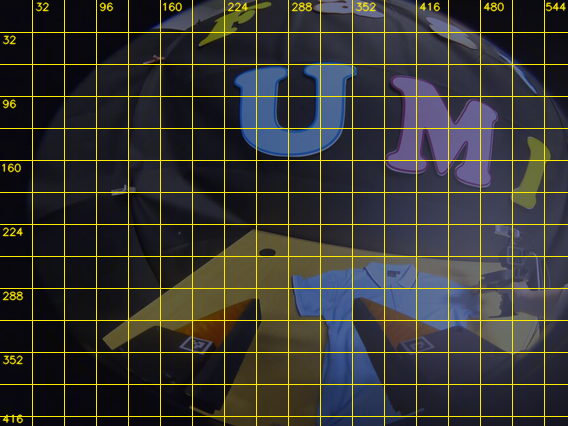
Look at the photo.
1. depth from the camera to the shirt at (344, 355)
22.2 cm
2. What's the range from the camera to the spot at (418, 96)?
27.7 cm
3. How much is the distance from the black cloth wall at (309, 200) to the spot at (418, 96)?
45.2 cm
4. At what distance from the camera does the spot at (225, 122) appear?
49.3 cm
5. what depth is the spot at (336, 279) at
45.1 cm
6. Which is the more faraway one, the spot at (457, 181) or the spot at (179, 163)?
the spot at (179, 163)
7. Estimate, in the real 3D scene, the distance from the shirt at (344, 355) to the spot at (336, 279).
24.6 cm
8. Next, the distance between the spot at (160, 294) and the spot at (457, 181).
110.2 cm
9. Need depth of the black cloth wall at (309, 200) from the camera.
53.3 cm
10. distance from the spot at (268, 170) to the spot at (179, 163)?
36.4 cm
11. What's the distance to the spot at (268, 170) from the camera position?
52.2 cm
